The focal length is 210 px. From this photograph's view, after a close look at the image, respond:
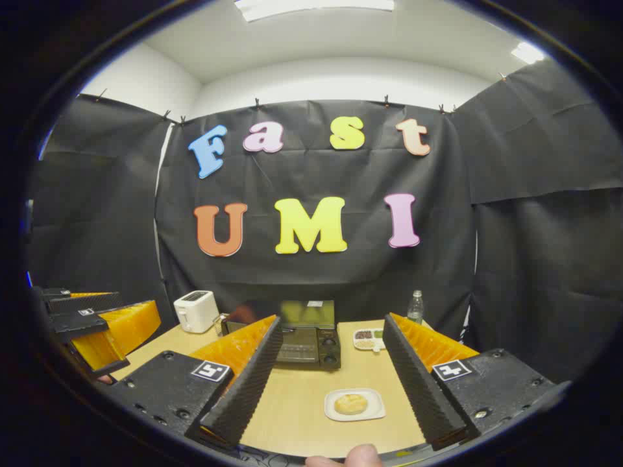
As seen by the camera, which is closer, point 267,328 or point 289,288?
point 267,328

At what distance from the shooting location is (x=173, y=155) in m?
0.979

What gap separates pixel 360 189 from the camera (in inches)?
41.22

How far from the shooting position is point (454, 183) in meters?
0.983

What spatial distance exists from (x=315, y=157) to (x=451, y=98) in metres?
1.376

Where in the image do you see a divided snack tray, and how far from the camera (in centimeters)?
(367, 338), 66.6 centimeters

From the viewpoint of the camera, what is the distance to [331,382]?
1.479 feet

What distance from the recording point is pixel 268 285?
100.8cm

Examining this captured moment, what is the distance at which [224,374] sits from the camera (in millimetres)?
64

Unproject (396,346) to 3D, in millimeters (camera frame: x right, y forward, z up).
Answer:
(50, 102, -79)

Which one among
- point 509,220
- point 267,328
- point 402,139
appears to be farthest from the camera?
point 402,139

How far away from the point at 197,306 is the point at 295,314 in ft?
1.476

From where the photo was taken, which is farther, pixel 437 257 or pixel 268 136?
pixel 268 136

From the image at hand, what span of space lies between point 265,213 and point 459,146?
1.307 metres

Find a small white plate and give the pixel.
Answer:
(354, 405)

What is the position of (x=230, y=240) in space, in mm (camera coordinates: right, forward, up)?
(-421, 1027, -38)

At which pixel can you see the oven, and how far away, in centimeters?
[307,336], 50.7 centimeters

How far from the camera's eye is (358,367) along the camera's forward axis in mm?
510

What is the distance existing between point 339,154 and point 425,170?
49.9 cm

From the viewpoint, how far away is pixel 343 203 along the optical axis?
3.429 ft
